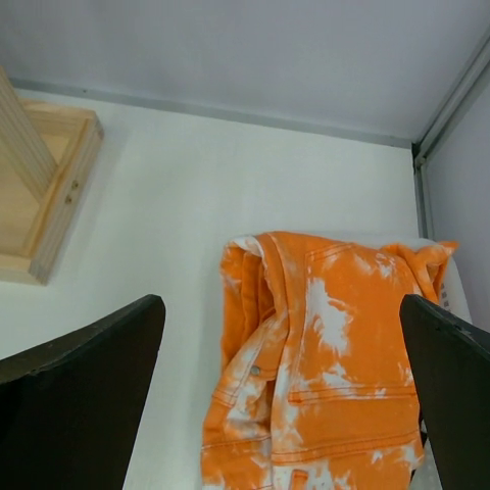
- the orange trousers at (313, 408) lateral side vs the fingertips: right
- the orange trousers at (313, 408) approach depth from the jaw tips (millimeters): 34
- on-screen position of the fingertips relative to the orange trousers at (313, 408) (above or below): above
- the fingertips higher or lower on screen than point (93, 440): higher
